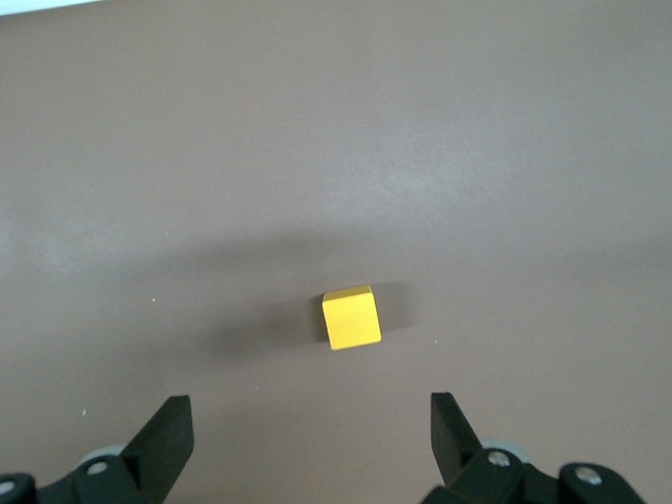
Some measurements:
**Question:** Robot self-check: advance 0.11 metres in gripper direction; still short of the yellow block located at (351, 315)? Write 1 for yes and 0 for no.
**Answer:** 1

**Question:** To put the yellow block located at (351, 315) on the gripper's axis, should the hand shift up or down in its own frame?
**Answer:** down

